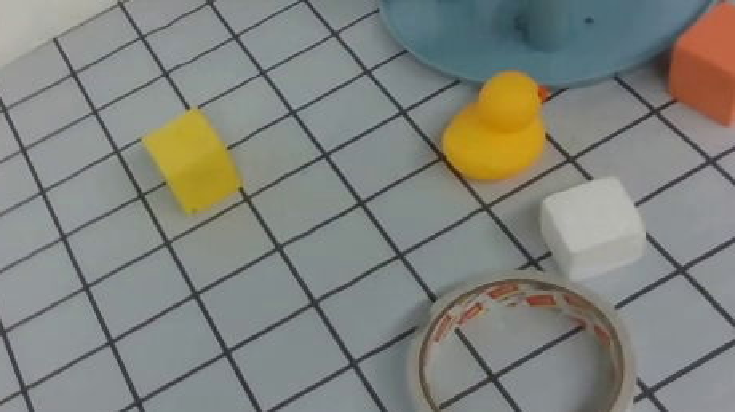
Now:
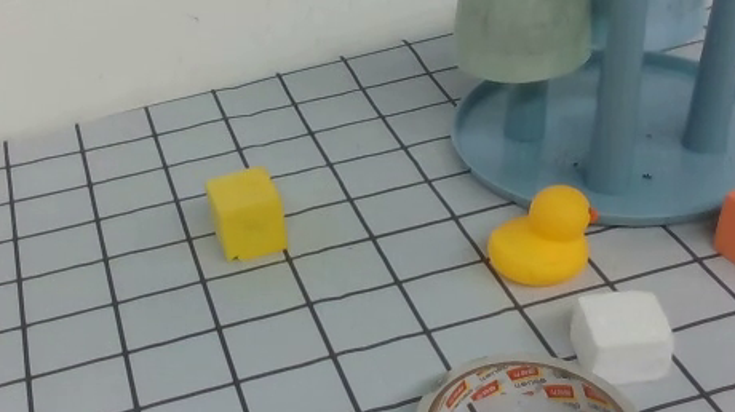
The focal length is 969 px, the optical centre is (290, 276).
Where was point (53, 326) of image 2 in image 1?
[32, 326]
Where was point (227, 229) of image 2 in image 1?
[179, 186]
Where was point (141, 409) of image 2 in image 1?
[142, 401]
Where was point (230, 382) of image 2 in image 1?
[221, 353]
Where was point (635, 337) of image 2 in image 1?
[605, 235]
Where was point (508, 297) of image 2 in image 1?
[473, 197]
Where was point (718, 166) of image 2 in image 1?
out of view
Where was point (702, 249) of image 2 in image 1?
[657, 97]
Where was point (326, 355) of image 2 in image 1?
[307, 303]
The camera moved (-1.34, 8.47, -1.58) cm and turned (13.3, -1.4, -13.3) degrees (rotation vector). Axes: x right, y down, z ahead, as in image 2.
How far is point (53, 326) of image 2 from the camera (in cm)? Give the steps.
Match in image 1: (32, 326)
Lens distortion: small
With the camera's turn undone = (32, 326) rotated by (-13.3, 1.4, 13.3) degrees = (18, 494)
Disparity in y = 494 - 326 = 168 px
Pixels from centre = 494 - 276 = 218 px
Depth = (focal length · move down - pixels from centre · move ahead) / disparity = (969 · 8.47 - 218 · (-1.58)) / 168 = (8207.43 - (-344.44)) / 168 = 8551.87 / 168 = 50.9 cm
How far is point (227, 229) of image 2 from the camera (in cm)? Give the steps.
Match in image 1: (179, 186)
Lens distortion: small
With the camera's turn undone = (179, 186) rotated by (-13.3, 1.4, 13.3) degrees = (200, 389)
Disparity in y = 389 - 229 = 160 px
Pixels from centre = 389 - 276 = 113 px
Depth = (focal length · move down - pixels from centre · move ahead) / disparity = (969 · 8.47 - 113 · (-1.58)) / 160 = (8207.43 - (-178.54)) / 160 = 8385.97 / 160 = 52.4 cm
